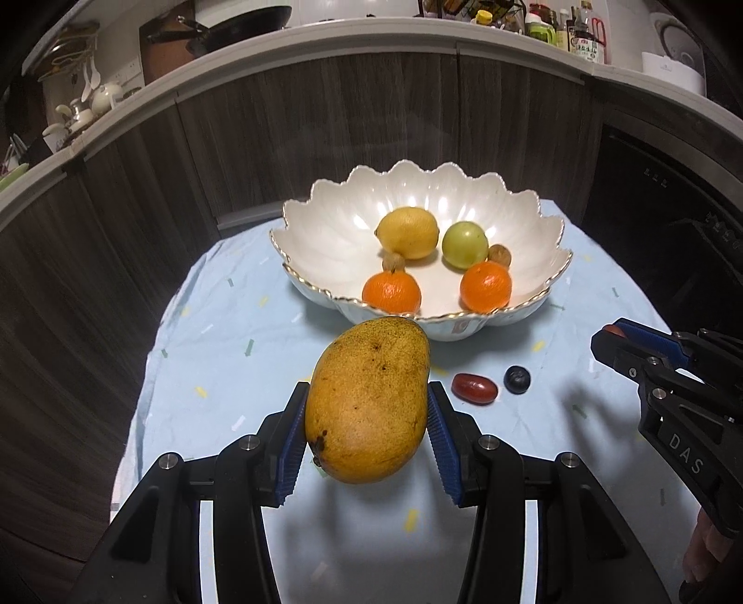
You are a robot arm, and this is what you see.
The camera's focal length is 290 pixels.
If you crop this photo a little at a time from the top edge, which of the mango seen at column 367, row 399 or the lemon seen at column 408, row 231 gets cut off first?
the lemon
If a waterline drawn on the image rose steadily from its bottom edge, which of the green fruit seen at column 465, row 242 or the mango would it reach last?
the green fruit
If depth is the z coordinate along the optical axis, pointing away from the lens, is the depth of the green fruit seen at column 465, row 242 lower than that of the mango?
no
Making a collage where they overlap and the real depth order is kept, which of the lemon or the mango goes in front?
the mango
